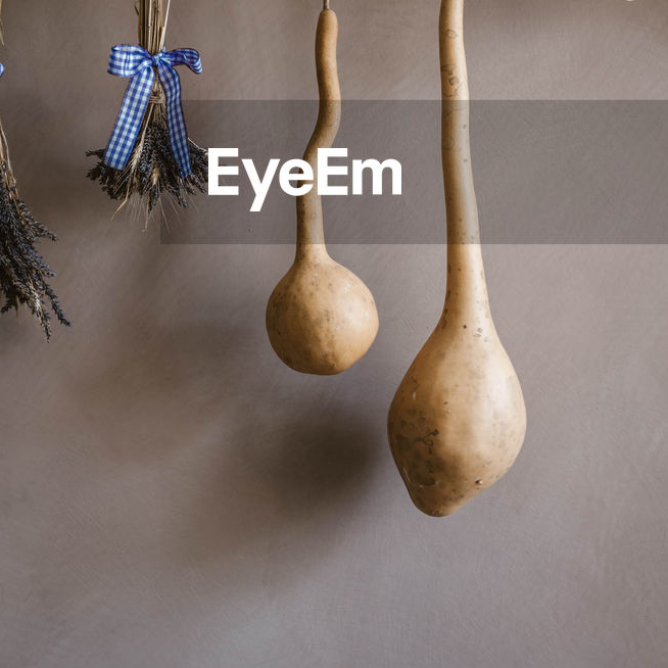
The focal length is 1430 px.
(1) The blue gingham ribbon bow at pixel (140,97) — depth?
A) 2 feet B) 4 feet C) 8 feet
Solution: B
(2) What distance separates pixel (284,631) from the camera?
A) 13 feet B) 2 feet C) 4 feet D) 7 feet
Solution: C
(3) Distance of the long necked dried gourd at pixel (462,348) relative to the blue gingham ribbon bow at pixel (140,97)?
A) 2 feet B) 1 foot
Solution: B
